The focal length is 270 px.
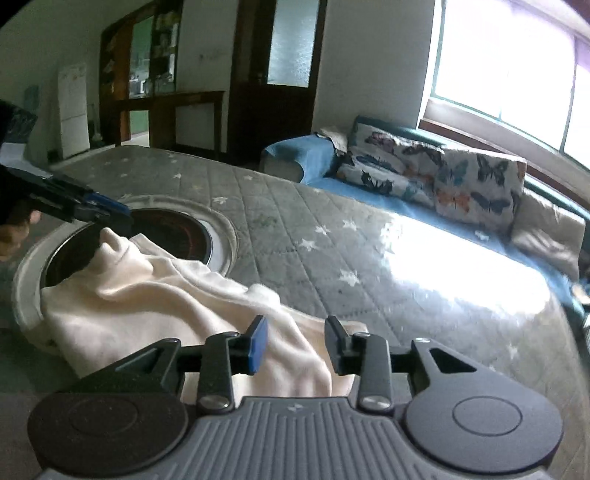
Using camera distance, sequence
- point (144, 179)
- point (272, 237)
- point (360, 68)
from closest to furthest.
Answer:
point (272, 237)
point (144, 179)
point (360, 68)

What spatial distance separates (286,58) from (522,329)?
8.872 ft

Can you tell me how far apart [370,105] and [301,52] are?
0.969m

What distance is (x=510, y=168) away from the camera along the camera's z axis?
1.187 meters

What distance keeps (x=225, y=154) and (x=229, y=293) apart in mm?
2576

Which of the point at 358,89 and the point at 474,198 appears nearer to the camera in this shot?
the point at 474,198

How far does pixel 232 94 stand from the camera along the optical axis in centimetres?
213.4

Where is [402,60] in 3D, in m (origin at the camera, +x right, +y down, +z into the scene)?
(0.729, -1.328, 1.395)

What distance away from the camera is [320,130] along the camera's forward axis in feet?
5.308

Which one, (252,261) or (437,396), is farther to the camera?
(252,261)

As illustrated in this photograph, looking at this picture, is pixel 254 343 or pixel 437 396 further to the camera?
pixel 254 343

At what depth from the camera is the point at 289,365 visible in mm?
154

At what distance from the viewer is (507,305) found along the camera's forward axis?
0.278 m

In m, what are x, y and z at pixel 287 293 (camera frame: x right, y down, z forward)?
(-0.008, 0.036, 0.268)

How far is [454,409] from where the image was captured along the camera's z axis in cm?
4.6

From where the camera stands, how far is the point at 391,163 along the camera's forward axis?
1.496m

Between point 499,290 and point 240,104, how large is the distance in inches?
101.47

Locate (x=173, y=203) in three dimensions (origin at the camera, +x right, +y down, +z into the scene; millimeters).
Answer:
(-199, -87, 410)

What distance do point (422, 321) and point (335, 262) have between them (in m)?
0.121

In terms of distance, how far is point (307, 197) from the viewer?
467 millimetres

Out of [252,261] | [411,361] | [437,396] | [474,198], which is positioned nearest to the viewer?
[437,396]

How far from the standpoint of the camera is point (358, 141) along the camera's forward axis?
1.595 metres

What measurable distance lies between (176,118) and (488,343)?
319.0cm
